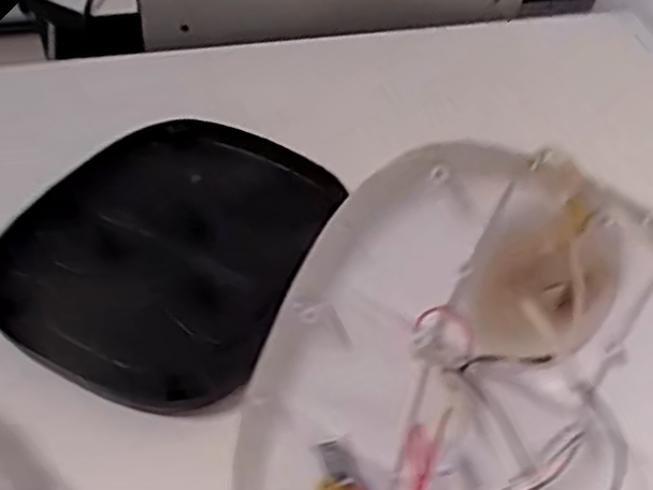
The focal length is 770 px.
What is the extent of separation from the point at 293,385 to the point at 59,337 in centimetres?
16.2

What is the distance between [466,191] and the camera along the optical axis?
12.88 inches

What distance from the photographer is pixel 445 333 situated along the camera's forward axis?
1.135 feet

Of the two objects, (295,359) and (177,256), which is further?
(177,256)

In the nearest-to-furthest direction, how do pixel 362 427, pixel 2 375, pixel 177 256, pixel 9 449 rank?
1. pixel 362 427
2. pixel 9 449
3. pixel 2 375
4. pixel 177 256

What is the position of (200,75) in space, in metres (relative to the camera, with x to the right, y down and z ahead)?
(-0.107, -0.143, 0.656)

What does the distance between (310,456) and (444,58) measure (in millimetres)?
446

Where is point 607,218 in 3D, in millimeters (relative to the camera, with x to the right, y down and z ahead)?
(114, -11, 305)

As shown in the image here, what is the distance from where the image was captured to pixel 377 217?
1.116ft

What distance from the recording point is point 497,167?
1.042 ft

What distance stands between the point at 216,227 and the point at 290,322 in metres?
0.18

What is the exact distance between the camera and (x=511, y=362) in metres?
0.34

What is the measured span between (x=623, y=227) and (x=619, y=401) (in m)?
0.07

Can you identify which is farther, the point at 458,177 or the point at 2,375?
the point at 2,375

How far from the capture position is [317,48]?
0.67m

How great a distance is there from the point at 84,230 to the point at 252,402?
0.667ft

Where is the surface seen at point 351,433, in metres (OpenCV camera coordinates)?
(0.012, 0.087, 0.354)

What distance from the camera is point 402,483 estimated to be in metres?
0.36

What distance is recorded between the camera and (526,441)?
1.070 ft

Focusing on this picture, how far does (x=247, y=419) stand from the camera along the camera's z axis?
1.186 ft

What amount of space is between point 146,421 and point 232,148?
21.9 centimetres

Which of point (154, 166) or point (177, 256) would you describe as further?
point (154, 166)

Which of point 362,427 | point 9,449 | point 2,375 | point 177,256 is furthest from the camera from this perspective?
point 177,256
